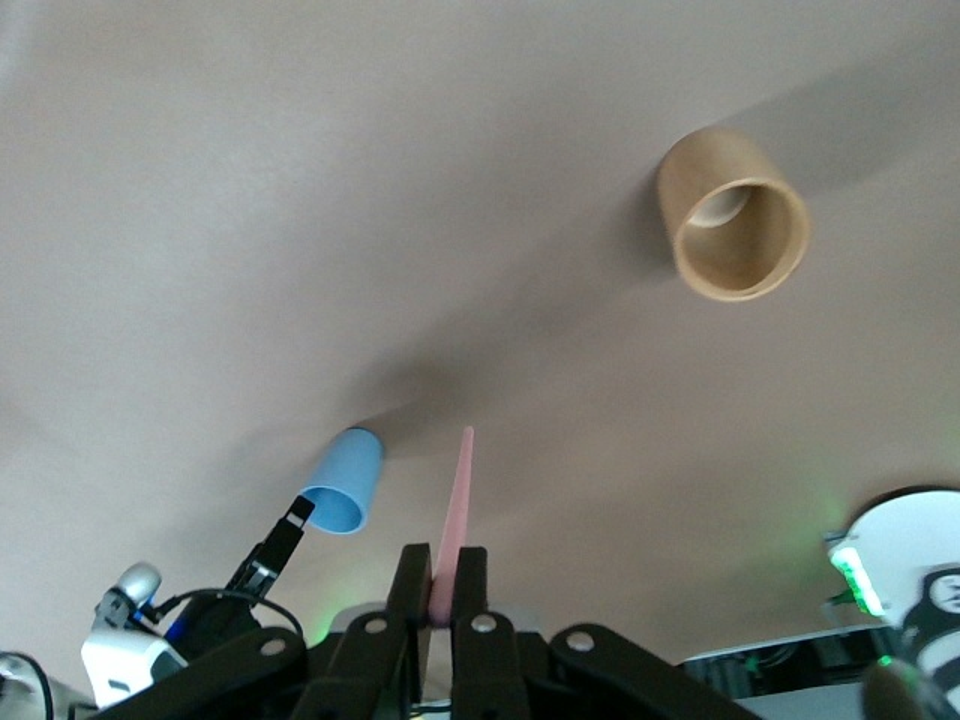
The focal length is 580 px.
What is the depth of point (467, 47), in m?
0.43
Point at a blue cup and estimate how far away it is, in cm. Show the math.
Pixel: (341, 488)
Edges: (326, 531), (357, 428)
Apparent size = sqrt((357 - 326)^2 + (531 - 428)^2) = 108 px
Actual size: about 11.8 cm
Depth = focal length * actual size / apparent size = 580 * 11.8 / 108 = 63.4 cm
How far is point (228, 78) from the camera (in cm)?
46.7
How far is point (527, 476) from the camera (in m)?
0.69
